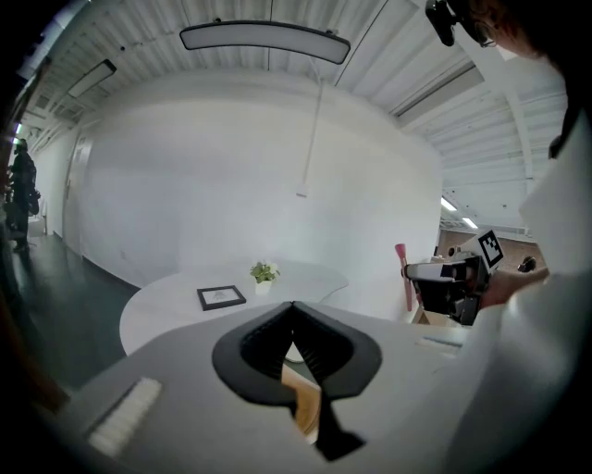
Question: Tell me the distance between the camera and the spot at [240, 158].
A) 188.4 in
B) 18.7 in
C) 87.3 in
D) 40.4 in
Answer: D

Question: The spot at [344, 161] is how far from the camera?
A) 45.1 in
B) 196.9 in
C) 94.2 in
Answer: A

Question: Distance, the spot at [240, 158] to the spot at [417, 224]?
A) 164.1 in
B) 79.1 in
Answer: B

